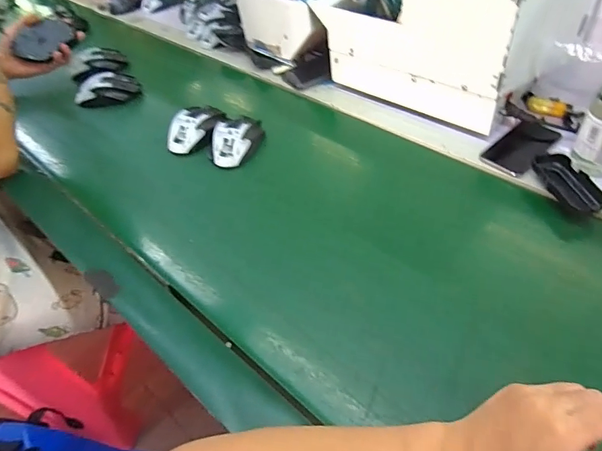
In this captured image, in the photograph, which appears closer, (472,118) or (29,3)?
(472,118)

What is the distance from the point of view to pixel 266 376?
420 millimetres

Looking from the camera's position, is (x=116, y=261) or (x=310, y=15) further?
(x=310, y=15)

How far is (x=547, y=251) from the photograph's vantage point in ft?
1.513

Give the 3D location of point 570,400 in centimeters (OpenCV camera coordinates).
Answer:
(18.4, 11.8, 26.6)

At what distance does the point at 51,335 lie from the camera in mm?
826

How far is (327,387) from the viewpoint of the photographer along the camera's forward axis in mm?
407

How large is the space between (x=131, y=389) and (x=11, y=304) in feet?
1.711

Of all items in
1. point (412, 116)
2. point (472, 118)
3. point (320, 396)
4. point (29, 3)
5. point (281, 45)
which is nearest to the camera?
point (320, 396)

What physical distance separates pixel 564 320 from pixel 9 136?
808 mm

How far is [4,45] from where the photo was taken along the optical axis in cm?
88.1

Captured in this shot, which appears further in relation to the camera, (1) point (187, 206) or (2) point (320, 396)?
(1) point (187, 206)

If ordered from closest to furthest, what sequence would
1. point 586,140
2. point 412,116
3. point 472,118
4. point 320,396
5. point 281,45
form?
point 320,396, point 586,140, point 472,118, point 412,116, point 281,45

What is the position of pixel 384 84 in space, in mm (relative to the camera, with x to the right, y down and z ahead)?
(150, -252, 680)

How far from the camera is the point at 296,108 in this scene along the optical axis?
0.853m

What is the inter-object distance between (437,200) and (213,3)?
2.518ft

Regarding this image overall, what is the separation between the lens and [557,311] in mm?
400

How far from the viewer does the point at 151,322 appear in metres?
0.458

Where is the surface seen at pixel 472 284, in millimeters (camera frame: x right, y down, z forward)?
(193, 64, 436)

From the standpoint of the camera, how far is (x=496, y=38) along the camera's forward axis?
0.494 m

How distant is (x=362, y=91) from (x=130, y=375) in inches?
38.63

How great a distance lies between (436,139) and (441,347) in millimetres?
351

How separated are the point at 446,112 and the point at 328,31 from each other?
0.263 meters
